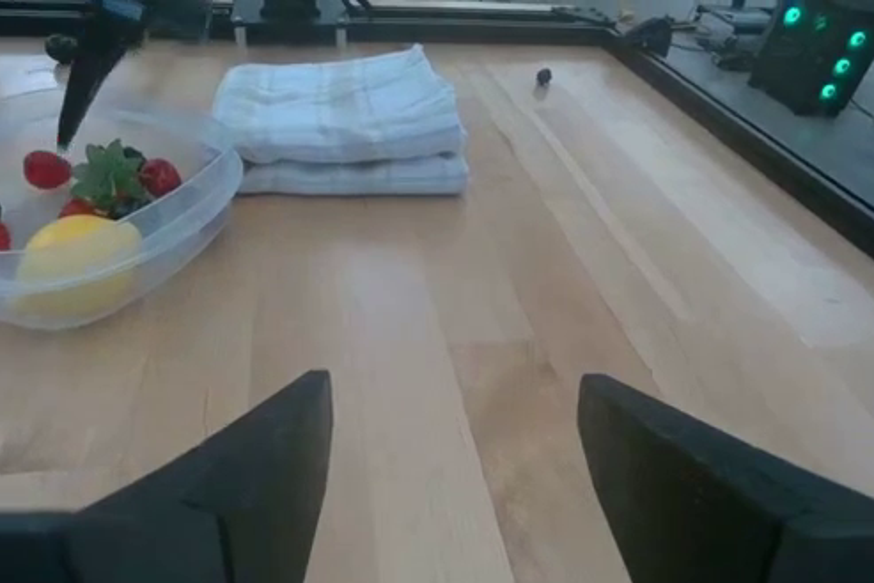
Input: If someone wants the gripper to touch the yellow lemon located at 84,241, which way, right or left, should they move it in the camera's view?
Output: Left.
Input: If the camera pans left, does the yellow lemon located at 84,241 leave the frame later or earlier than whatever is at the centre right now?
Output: Later.
